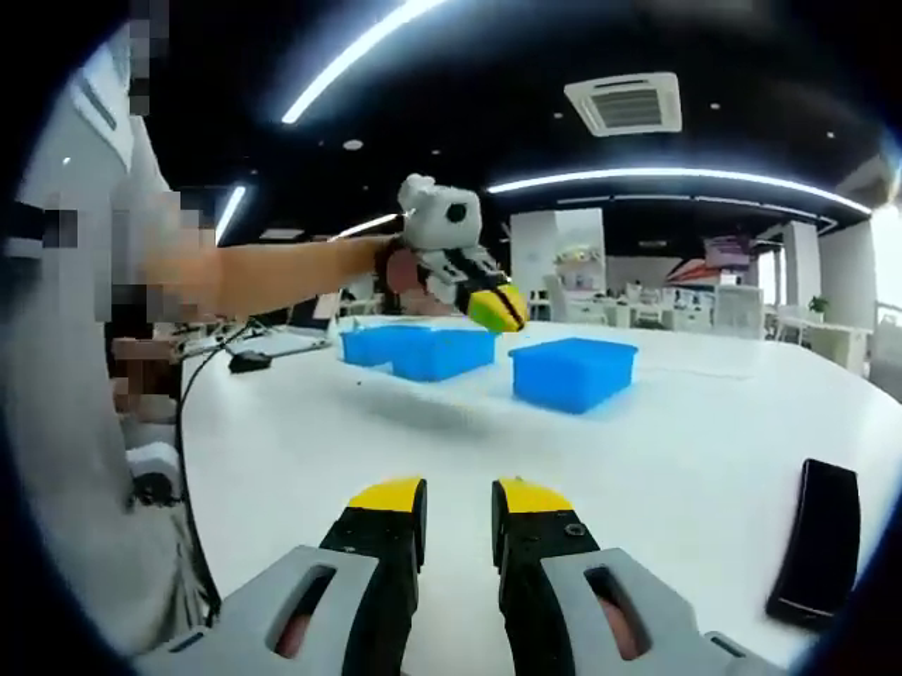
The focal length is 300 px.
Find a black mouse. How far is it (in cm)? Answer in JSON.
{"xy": [248, 359], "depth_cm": 48.8}
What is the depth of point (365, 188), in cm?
386.2
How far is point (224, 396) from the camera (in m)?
0.34
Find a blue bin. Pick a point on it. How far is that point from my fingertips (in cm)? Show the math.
Where the fingertips would meet: pixel (484, 460), depth ≈ 12.8 cm
Blue bin: pixel (448, 352), depth ≈ 44.9 cm
Ahead = object depth - fingertip depth = 44.9 - 12.8 = 32.1 cm
Right of the fingertips ≈ -2.8 cm
Down from the fingertips ≈ -3.5 cm
Total distance = √(ahead² + right² + down²) = √(32.1² + (-2.8)² + (-3.5)²) = 32.4 cm
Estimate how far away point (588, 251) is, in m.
3.74
